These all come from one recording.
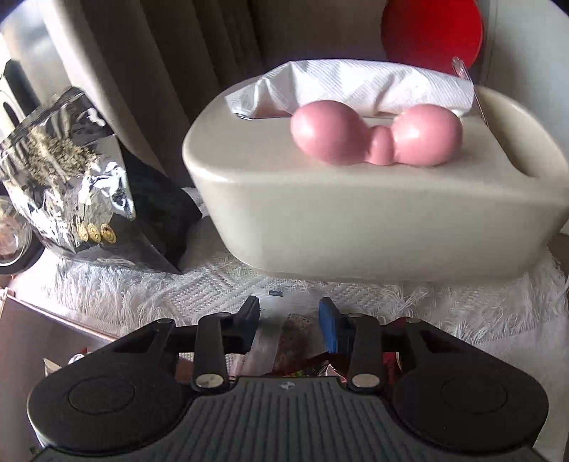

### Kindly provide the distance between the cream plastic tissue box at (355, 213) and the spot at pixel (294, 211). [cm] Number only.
2.5

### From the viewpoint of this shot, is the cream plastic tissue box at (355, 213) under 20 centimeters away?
yes

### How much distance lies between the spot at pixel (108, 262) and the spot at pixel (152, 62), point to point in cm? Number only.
21.8

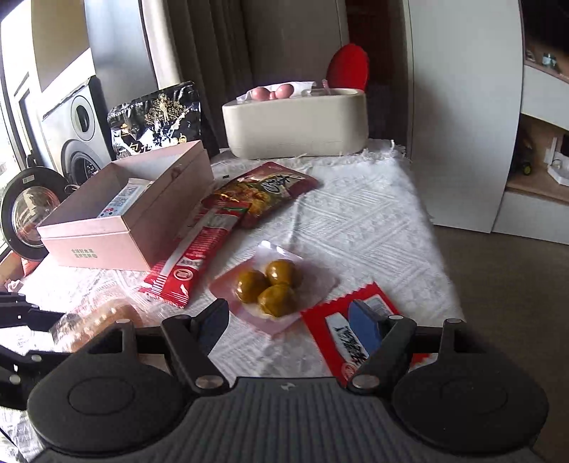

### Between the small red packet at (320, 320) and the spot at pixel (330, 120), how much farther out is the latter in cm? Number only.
18.9

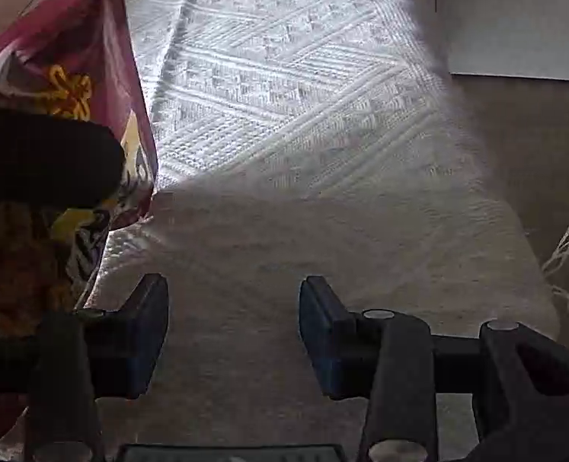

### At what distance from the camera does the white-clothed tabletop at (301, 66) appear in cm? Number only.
27.3

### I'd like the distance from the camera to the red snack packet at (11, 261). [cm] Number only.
12.7

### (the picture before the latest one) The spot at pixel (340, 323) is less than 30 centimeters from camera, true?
yes

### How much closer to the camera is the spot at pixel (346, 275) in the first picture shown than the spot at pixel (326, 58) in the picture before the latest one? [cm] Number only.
50.6

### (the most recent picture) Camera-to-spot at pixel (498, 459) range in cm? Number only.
5.8

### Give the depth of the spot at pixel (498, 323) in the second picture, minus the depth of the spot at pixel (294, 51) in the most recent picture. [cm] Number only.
36.3

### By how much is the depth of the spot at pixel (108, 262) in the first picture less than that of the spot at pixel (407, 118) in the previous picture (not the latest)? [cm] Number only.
62.5

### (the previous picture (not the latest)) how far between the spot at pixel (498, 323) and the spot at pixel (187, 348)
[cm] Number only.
96.5

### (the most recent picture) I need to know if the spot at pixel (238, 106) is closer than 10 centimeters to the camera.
no

